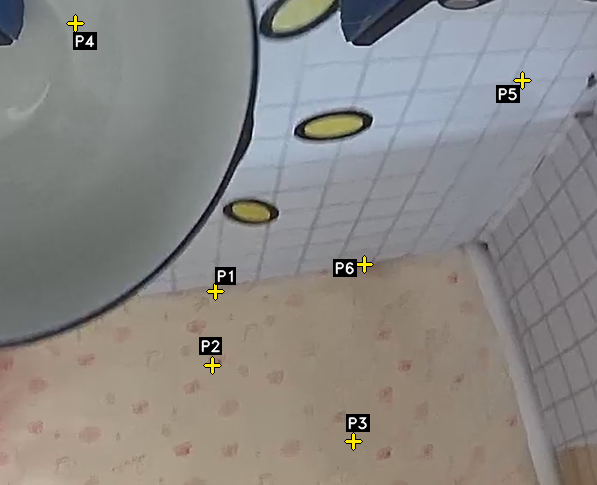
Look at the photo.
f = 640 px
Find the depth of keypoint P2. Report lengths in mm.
Approx. 364 mm.
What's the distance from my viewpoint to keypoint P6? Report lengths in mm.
Approx. 406 mm.
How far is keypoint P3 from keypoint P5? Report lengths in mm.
Approx. 213 mm.
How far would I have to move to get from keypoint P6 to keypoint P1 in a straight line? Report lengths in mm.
Approx. 96 mm.
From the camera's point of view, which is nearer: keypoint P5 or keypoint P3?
Keypoint P5.
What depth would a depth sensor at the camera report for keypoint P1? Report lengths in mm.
Approx. 386 mm.
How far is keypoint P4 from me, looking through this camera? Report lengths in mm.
Approx. 131 mm.
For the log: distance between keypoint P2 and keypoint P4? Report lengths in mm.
Approx. 262 mm.
